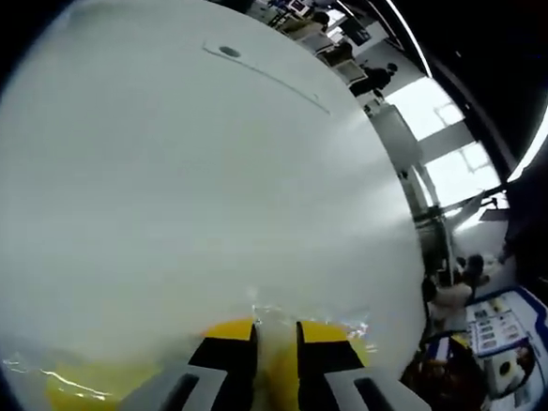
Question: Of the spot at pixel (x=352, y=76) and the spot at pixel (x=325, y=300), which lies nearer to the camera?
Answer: Checking the spot at pixel (x=352, y=76) against the spot at pixel (x=325, y=300), the one with less depth is the spot at pixel (x=325, y=300).

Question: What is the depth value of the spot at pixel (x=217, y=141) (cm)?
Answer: From where the picture was taken, the spot at pixel (x=217, y=141) is about 15.9cm away.

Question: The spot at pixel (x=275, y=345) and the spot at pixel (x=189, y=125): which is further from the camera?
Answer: Depth comparison of the spot at pixel (x=275, y=345) and the spot at pixel (x=189, y=125): the farther is the spot at pixel (x=189, y=125).

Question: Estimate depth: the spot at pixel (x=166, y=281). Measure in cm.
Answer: Measured from the camera, the spot at pixel (x=166, y=281) is 9.5cm away.

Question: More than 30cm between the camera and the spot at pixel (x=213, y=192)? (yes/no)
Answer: no

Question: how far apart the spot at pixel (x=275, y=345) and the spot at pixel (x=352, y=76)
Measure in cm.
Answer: Between the spot at pixel (x=275, y=345) and the spot at pixel (x=352, y=76), the distance is 299.6cm.

